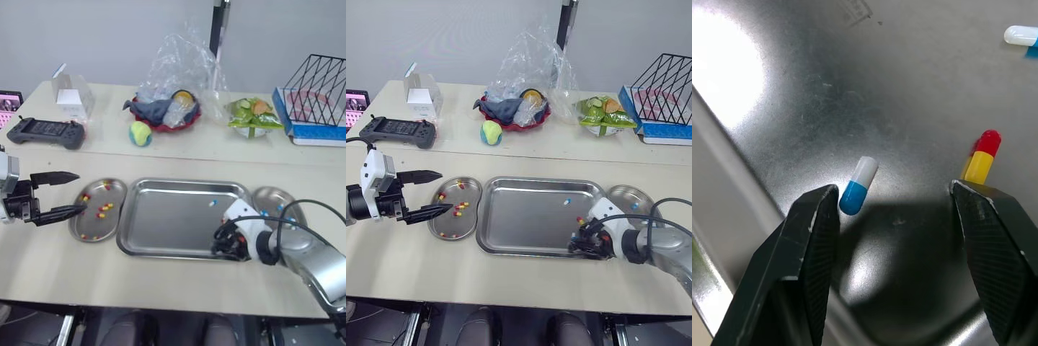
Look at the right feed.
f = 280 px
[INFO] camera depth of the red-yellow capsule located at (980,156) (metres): 0.10
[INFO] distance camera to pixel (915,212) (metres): 0.10
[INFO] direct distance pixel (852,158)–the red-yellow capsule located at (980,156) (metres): 0.05
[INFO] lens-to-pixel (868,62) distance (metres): 0.12
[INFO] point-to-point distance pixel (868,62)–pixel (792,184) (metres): 0.06
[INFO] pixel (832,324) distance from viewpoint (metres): 0.09
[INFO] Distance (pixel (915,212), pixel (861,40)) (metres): 0.07
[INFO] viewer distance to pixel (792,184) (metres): 0.10
